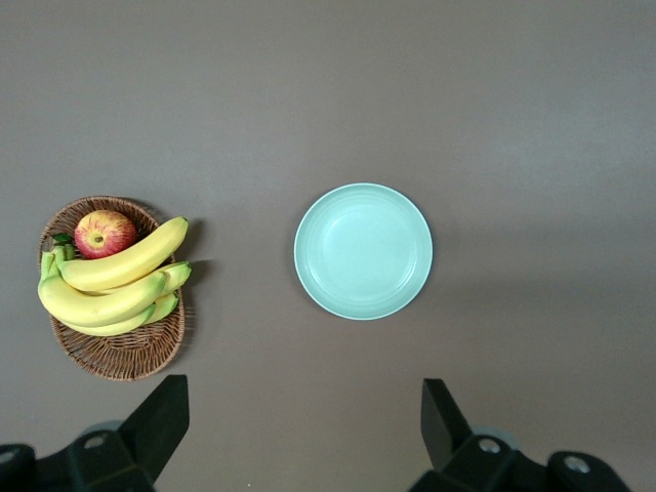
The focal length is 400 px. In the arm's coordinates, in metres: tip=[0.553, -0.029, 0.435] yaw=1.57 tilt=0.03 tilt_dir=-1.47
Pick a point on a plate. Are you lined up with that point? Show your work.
Plate: at (363, 245)
Spot straight below the gripper: (332, 265)
Offset right in the picture ≈ 0.046 m
Offset up in the picture ≈ 0.030 m
Picture right, in the arm's axes = (cos(yaw), sin(yaw)) = (cos(1.57), sin(1.57)) = (0.001, 1.000)
Picture up, in the arm's axes = (-sin(yaw), cos(yaw)) = (-1.000, 0.001)
Move = offset right × picture right + offset up × picture up = 0.046 × (0.001, 1.000) + 0.030 × (-1.000, 0.001) = (-0.030, 0.046) m
New position = tip + move = (0.553, -0.029) + (-0.030, 0.046) = (0.523, 0.017) m
Distance to move = √((-0.030)² + 0.046²) = 0.055 m
Lined up (within 0.02 m)? 0.055 ≥ 0.02, so no
